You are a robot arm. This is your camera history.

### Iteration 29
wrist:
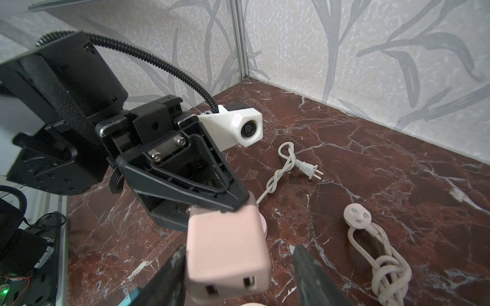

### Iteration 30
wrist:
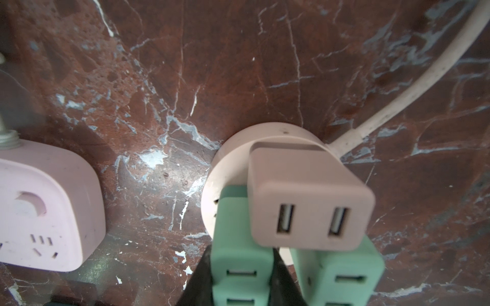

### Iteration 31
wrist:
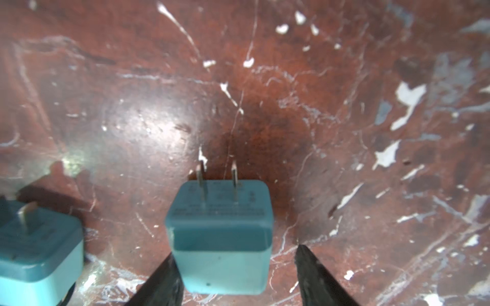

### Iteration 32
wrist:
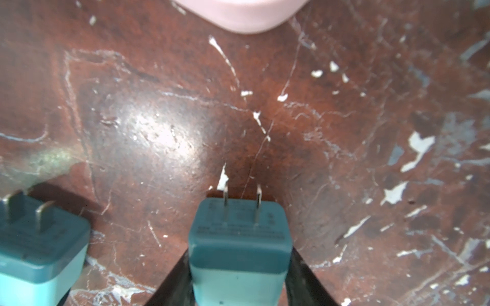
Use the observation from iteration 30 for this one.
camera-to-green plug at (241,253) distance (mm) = 67
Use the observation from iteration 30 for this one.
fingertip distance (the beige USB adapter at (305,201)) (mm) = 57
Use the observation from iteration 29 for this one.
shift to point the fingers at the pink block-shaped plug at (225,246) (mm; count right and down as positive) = [-5, -11]
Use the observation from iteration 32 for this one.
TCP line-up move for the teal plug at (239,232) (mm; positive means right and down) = [1, -32]
